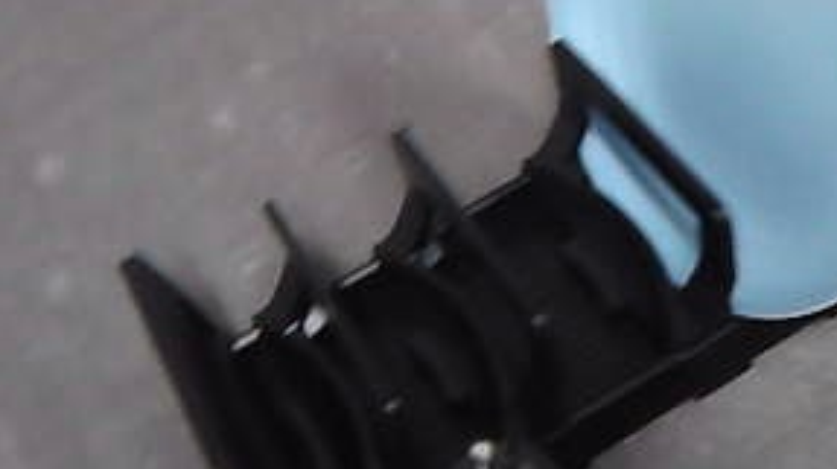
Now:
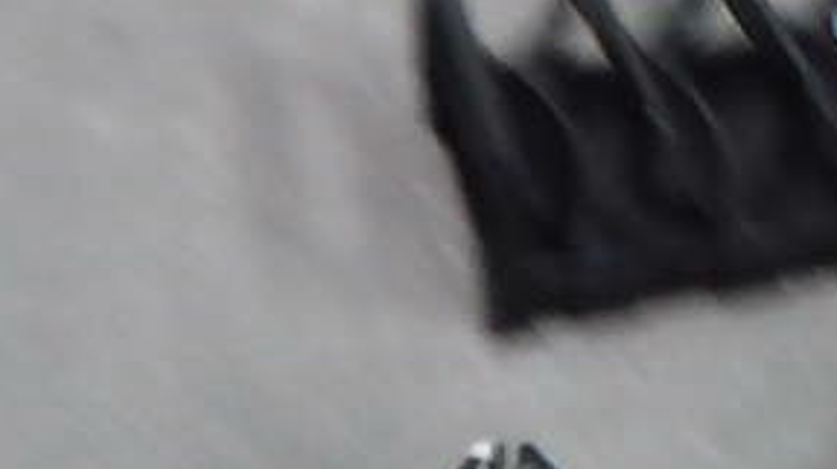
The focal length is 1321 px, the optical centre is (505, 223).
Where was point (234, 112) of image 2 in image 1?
[29, 449]
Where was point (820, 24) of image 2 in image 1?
[565, 156]
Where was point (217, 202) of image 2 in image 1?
out of view
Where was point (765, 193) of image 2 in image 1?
[542, 379]
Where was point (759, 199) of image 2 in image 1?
[538, 388]
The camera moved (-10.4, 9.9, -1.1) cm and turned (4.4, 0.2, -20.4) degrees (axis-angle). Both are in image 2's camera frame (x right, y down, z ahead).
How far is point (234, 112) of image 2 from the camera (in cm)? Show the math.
Same point in image 1: (29, 449)
Lens distortion: small
Without the rotation = (29, 449) rotated by (-4.4, -0.2, 20.4) degrees = (-49, 369)
Disparity in x = -49 - 234 = -283 px
Pixels from centre = -49 - 505 = -554 px
Depth = (focal length × move right - pixels from centre × move ahead) / disparity = (1321 × (-10.4) - (-554) × (-1.1)) / (-283) = (-13738.4 - 609.4) / (-283) = -14347.8 / (-283) = 50.7 cm
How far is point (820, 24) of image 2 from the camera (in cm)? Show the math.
Same point in image 1: (565, 156)
Lens distortion: small
Without the rotation = (565, 156) rotated by (-4.4, -0.2, 20.4) degrees = (562, 280)
Disparity in x = 562 - 820 = -258 px
Pixels from centre = 562 - 505 = 57 px
Depth = (focal length × move right - pixels from centre × move ahead) / disparity = (1321 × (-10.4) - 57 × (-1.1)) / (-258) = (-13738.4 - (-62.7)) / (-258) = -13675.7 / (-258) = 53.0 cm
